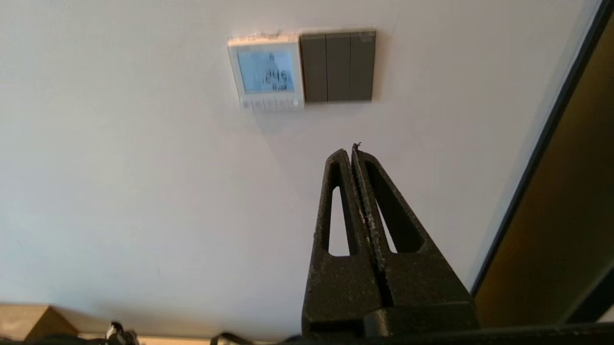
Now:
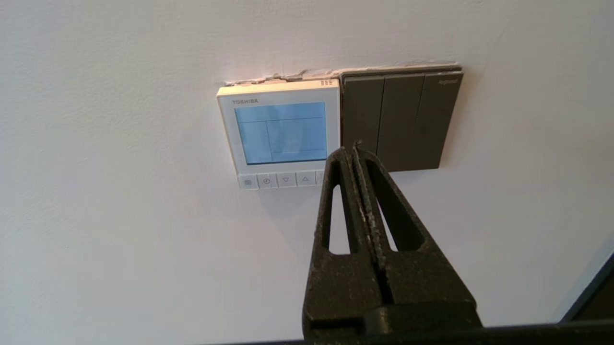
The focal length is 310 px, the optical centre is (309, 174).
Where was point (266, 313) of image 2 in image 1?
[260, 209]
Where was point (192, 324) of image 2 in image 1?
[209, 213]
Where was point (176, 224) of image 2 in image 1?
[201, 136]
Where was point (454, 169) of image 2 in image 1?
[383, 104]
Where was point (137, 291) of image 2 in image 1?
[175, 184]
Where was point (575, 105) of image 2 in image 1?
[461, 61]
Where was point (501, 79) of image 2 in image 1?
[408, 41]
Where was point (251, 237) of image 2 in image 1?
[250, 149]
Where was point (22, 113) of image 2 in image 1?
[115, 55]
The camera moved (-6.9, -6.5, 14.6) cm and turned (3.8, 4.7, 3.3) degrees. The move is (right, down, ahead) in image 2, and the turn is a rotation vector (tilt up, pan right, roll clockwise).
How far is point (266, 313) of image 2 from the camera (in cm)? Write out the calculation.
In image 1: (260, 209)
Lens distortion: small
Without the rotation = (260, 209) rotated by (-3.8, -4.7, -3.3) degrees = (236, 234)
Parallax in y = 234 - 313 = -79 px
Pixels from centre = 234 - 174 = 60 px
Depth = (focal length * move down - pixels from centre * move ahead) / parallax = (310 * (-6.5) - 60 * 14.6) / (-79) = (-2015 - 876) / (-79) = -2891 / (-79) = 36.6 cm
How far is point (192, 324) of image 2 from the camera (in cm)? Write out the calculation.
In image 1: (209, 213)
Lens distortion: small
Without the rotation = (209, 213) rotated by (-3.8, -4.7, -3.3) degrees = (182, 242)
Parallax in y = 242 - 324 = -82 px
Pixels from centre = 242 - 174 = 68 px
Depth = (focal length * move down - pixels from centre * move ahead) / parallax = (310 * (-6.5) - 68 * 14.6) / (-82) = (-2015 - 992.8) / (-82) = -3007.8 / (-82) = 36.7 cm
